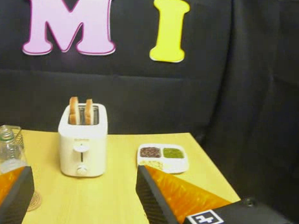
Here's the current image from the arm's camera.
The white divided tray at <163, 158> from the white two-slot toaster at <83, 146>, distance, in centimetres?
27.2 centimetres
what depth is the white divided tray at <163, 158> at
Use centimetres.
64.4 centimetres
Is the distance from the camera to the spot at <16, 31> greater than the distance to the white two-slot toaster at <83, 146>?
Yes
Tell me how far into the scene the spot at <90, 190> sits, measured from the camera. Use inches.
18.7 inches
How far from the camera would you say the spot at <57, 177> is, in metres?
0.501 metres
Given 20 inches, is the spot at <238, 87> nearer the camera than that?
No
